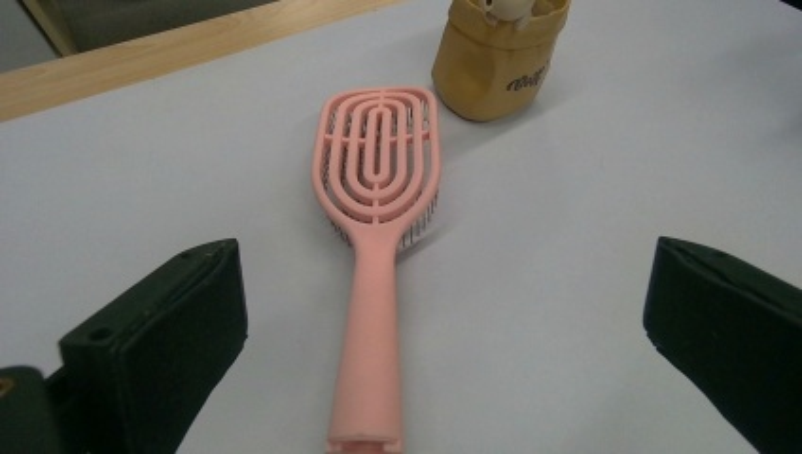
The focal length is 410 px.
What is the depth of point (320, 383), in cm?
19.6
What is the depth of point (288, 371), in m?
0.198
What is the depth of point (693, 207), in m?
0.272
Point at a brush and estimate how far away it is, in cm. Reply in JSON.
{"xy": [379, 246], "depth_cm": 21.3}
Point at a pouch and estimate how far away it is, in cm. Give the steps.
Pixel: (498, 59)
Endpoints: (435, 60), (549, 60)
Apparent span = 549 − 435 = 114 px
True span ≈ 7.8 cm
Distance from the camera = focal length × true span ÷ apparent span = 410 × 7.8 ÷ 114 = 28.1 cm
